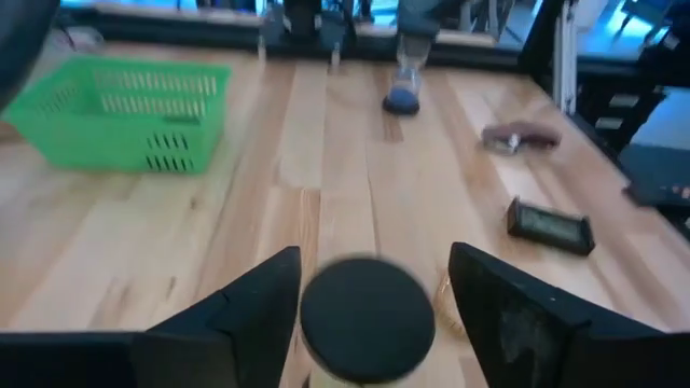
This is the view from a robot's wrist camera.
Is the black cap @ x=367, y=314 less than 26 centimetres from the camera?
Yes.
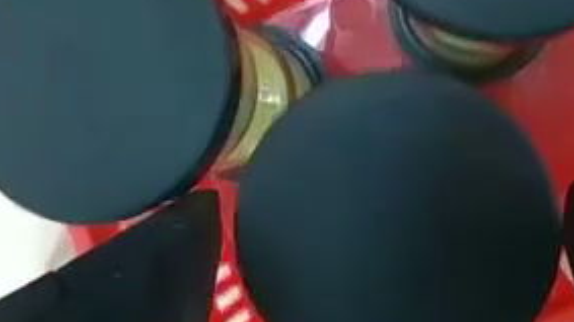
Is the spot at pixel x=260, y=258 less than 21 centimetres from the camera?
Yes.
